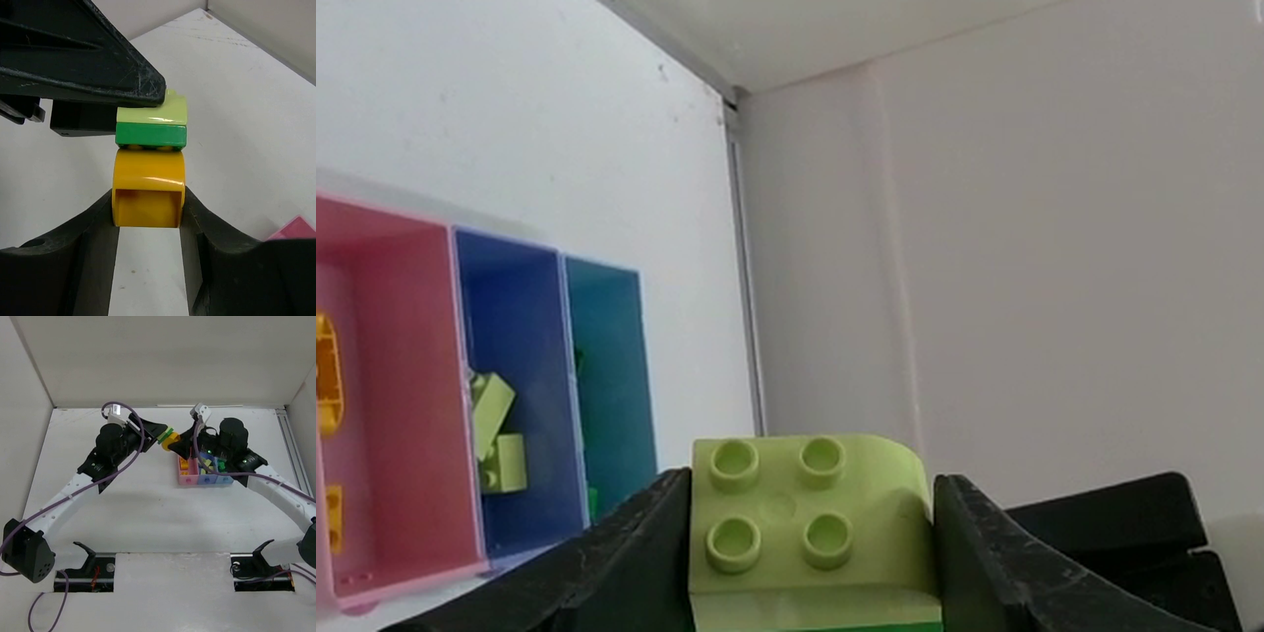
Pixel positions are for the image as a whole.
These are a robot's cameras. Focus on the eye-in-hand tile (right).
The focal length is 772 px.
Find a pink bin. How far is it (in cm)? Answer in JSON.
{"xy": [396, 397], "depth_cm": 37.9}
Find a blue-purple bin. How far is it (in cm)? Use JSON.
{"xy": [524, 317], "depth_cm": 44.3}
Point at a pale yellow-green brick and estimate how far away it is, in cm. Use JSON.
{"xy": [807, 517], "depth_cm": 13.7}
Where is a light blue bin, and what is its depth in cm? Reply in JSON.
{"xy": [614, 356], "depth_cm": 51.2}
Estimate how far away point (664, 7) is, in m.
0.698
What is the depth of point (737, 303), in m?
0.780
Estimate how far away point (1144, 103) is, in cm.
73.3
